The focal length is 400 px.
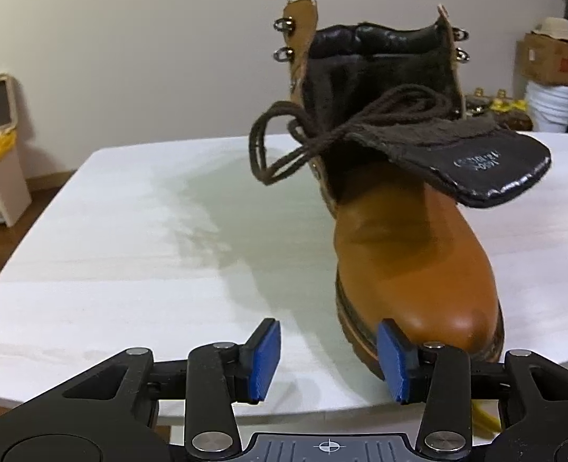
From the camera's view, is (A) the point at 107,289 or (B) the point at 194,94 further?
(B) the point at 194,94

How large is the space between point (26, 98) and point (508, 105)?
7.871 feet

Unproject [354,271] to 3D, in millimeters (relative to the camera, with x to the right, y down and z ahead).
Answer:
(38, 22, 212)

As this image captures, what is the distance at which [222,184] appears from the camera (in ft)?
1.32

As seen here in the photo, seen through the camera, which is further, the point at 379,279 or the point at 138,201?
the point at 138,201

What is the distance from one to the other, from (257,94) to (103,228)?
156.9 centimetres

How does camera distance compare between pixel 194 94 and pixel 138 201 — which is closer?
pixel 138 201

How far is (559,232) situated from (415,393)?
1.024 feet

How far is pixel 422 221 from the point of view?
21.8 cm

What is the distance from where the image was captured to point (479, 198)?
15.0 cm

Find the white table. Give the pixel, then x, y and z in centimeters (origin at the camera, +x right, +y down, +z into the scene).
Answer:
(116, 253), at (-14.1, 1.9, 31.4)

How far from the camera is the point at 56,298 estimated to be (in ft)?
0.89

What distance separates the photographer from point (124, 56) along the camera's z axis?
1.58 metres

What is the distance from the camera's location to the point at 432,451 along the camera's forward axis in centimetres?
5.8

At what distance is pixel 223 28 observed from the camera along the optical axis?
5.173 feet

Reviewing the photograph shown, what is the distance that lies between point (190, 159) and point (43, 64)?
5.442ft

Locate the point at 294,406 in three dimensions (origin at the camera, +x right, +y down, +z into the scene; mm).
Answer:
(4, 94, 200)

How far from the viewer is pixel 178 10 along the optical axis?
1498 millimetres

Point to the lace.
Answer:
[299, 137]
